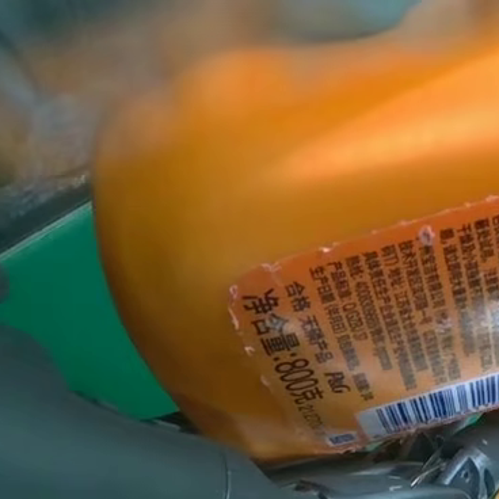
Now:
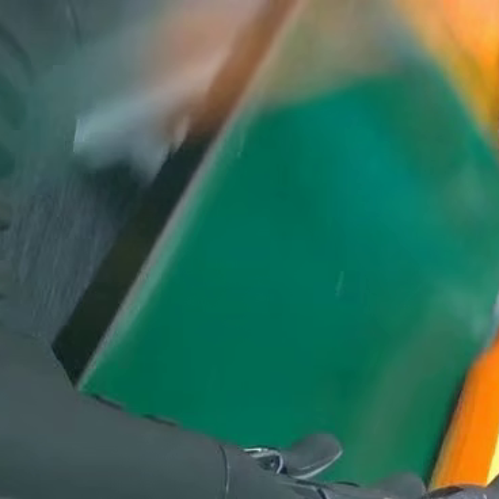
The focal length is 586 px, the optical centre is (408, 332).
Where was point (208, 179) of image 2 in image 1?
[60, 234]
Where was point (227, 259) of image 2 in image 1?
[44, 325]
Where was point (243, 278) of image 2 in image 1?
[58, 352]
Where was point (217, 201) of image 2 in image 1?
[62, 260]
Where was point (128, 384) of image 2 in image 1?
out of view
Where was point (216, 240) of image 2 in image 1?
[39, 300]
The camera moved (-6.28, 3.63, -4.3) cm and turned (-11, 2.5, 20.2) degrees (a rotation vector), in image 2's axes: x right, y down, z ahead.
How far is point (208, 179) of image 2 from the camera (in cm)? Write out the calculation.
Same point in image 1: (60, 234)
Lens distortion: small
Corrected for the turn = (60, 234) rotated by (11, -2.5, -20.2) degrees = (-20, 253)
Parallax in x = -20 − 208 = -228 px
Pixels from centre = -20 − 408 = -428 px
Depth = (focal length × move right − pixels from centre × move ahead) ÷ parallax = (586 × (-6.28) − (-428) × (-4.3)) ÷ (-228) = (-3680.08 − 1840.4) ÷ (-228) = -5520.48 ÷ (-228) = 24.2 cm
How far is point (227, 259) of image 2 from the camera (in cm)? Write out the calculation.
Same point in image 1: (44, 325)
Lens distortion: small
Corrected for the turn = (44, 325) rotated by (11, -2.5, -20.2) degrees = (9, 347)
Parallax in x = 9 − 227 = -218 px
Pixels from centre = 9 − 408 = -399 px
Depth = (focal length × move right − pixels from centre × move ahead) ÷ parallax = (586 × (-6.28) − (-399) × (-4.3)) ÷ (-218) = (-3680.08 − 1715.7) ÷ (-218) = -5395.78 ÷ (-218) = 24.8 cm
